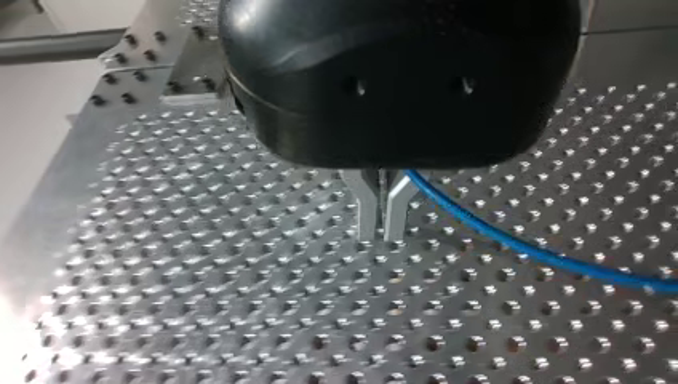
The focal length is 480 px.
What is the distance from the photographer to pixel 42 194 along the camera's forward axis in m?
0.362

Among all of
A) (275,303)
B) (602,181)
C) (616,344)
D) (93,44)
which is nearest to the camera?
(616,344)

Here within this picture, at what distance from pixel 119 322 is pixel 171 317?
3.2 centimetres

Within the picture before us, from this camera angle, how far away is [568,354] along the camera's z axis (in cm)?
24.1

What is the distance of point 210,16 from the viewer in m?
0.488

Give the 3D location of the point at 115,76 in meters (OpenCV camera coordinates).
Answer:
(-0.209, -0.120, 0.446)

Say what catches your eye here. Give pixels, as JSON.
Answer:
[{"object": "blue cable", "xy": [512, 240]}]

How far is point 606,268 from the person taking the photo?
24.1 cm

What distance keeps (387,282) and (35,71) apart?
194.3cm

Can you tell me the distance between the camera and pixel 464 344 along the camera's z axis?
250 mm

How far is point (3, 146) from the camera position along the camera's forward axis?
60.33 inches

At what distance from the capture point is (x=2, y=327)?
0.963 ft

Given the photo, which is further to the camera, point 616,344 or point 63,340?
point 63,340

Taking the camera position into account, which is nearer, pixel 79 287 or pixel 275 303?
pixel 275 303

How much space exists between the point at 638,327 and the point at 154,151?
33.7 centimetres

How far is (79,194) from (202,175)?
0.303 ft

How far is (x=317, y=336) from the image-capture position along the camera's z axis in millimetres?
263

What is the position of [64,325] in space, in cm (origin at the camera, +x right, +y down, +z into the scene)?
(-16.6, 7.0, 28.9)
